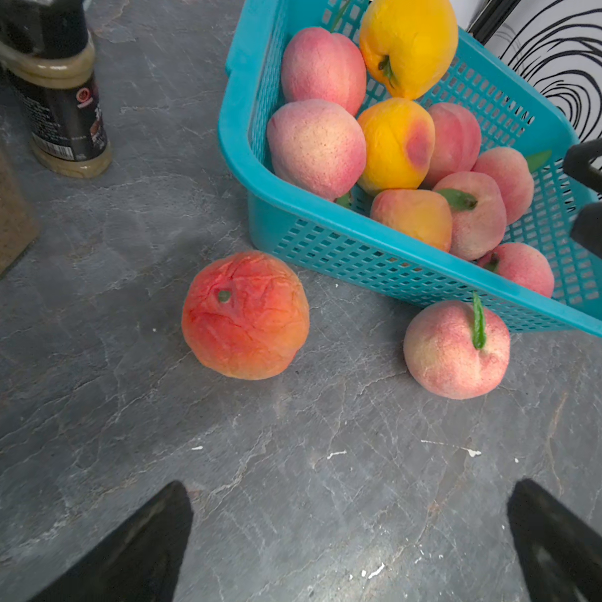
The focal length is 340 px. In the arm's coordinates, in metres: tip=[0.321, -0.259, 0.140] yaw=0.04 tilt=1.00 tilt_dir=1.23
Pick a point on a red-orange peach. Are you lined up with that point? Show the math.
Red-orange peach: at (245, 315)
Where the gripper would land, going straight down: (238, 481)
Offset right in the image: about -0.020 m (measured parallel to the ground, though from here the point appears right of the landing spot)
Offset up in the image: about 0.073 m
Image right, in the arm's axes = (cos(yaw), sin(yaw)) = (cos(0.04), sin(0.04)) = (0.999, 0.040)
Image up, in the arm's axes = (-sin(yaw), cos(yaw)) = (-0.040, 0.999)
Move = offset right * image right + offset up * image up = -0.020 * (0.999, 0.040) + 0.073 * (-0.040, 0.999) = (-0.023, 0.072) m
Goal = tip + move = (0.321, -0.259) + (-0.023, 0.072) = (0.298, -0.187) m
Length of the move = sqrt((-0.023)^2 + 0.072^2) = 0.076 m
Lined up (within 0.02 m)? 0.076 >= 0.02, so no
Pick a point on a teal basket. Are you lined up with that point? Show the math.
Teal basket: at (230, 130)
Where the gripper would land, going straight down: (238, 481)
Offset right in the image: about -0.046 m
Offset up in the image: about 0.138 m
Image right, in the arm's axes = (cos(yaw), sin(yaw)) = (cos(0.04), sin(0.04)) = (0.999, 0.040)
Image up, in the arm's axes = (-sin(yaw), cos(yaw)) = (-0.040, 0.999)
Move = offset right * image right + offset up * image up = -0.046 * (0.999, 0.040) + 0.138 * (-0.040, 0.999) = (-0.051, 0.136) m
Goal = tip + move = (0.321, -0.259) + (-0.051, 0.136) = (0.270, -0.123) m
Length of the move = sqrt((-0.051)^2 + 0.136^2) = 0.145 m
Lined up (within 0.02 m)? 0.145 >= 0.02, so no
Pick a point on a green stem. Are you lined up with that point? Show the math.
Green stem: at (479, 327)
Where the gripper would land, going straight down: (238, 481)
Offset right in the image: about 0.146 m
Offset up in the image: about 0.093 m
Image right, in the arm's axes = (cos(yaw), sin(yaw)) = (cos(0.04), sin(0.04)) = (0.999, 0.040)
Image up, in the arm's axes = (-sin(yaw), cos(yaw)) = (-0.040, 0.999)
Move = offset right * image right + offset up * image up = 0.146 * (0.999, 0.040) + 0.093 * (-0.040, 0.999) = (0.142, 0.099) m
Goal = tip + move = (0.321, -0.259) + (0.142, 0.099) = (0.463, -0.160) m
Length of the move = sqrt(0.142^2 + 0.099^2) = 0.173 m
Lined up (within 0.02 m)? 0.173 >= 0.02, so no
